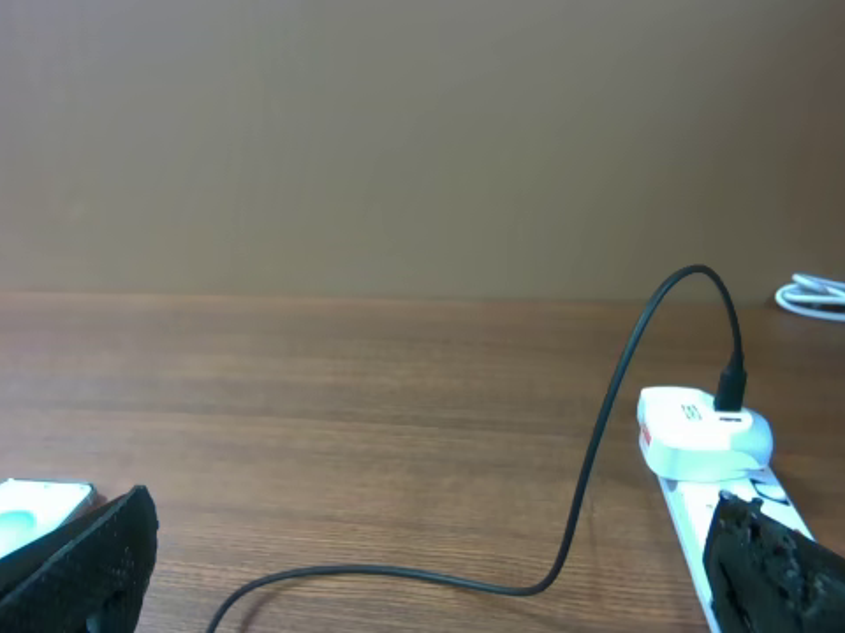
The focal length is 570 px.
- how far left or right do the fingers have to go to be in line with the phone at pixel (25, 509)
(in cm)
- 25.0 centimeters left.
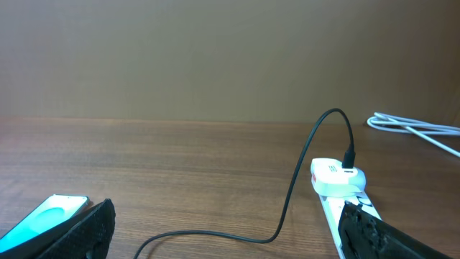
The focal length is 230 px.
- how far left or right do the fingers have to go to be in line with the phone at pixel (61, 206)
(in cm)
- 25.0 centimeters left.
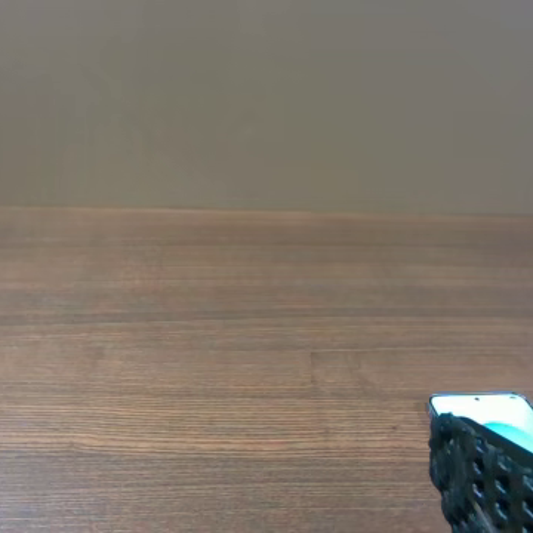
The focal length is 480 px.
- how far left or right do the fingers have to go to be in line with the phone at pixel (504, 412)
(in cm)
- 19.6 centimeters right.
